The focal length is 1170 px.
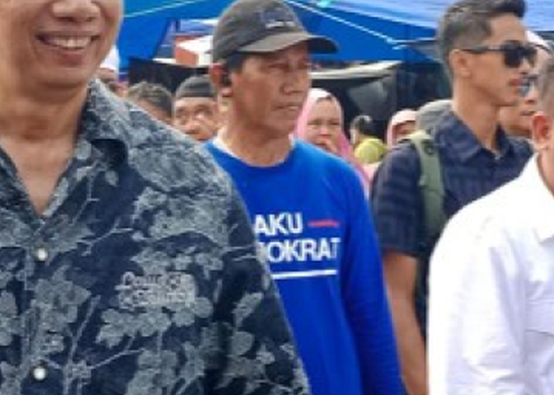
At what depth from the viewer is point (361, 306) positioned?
11.1ft

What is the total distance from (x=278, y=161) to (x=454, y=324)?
3.00 ft

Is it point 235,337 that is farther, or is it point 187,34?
point 187,34

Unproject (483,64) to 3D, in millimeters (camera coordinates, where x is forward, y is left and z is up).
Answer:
(3859, -684, 441)

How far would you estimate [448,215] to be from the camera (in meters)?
3.71

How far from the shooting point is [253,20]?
11.3ft

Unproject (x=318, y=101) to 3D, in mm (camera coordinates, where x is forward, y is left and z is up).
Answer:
(6743, -240, 556)

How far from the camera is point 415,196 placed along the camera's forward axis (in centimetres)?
372

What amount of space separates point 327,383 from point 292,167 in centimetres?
62

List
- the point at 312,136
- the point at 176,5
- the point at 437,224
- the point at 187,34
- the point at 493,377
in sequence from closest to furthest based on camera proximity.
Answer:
1. the point at 493,377
2. the point at 437,224
3. the point at 312,136
4. the point at 176,5
5. the point at 187,34

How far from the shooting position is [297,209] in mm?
3311

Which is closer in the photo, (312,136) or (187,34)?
(312,136)

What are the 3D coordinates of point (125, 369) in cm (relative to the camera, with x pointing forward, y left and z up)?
(184, 23, -27)

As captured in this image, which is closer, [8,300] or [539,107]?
[8,300]

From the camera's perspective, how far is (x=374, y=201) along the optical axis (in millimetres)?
3834

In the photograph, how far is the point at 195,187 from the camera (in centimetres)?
200

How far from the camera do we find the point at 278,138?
11.1 ft

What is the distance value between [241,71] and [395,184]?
641 millimetres

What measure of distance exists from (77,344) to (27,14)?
1.74ft

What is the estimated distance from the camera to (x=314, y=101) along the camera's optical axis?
22.1ft

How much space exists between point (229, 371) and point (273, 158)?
1.48 m

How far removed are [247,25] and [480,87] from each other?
0.88m

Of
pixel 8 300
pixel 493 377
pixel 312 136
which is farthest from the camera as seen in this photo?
pixel 312 136
